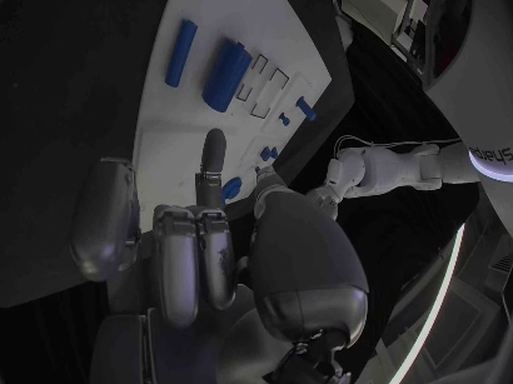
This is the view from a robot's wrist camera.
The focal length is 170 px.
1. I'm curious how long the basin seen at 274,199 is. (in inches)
I can't spot any basin.
2. Give a pixel on a cylinder, and its distance along the optical axis in inches.
233,71, 6.0 inches
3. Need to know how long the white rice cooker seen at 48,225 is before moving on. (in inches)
I'd need a view that shows the white rice cooker, and this one doesn't.
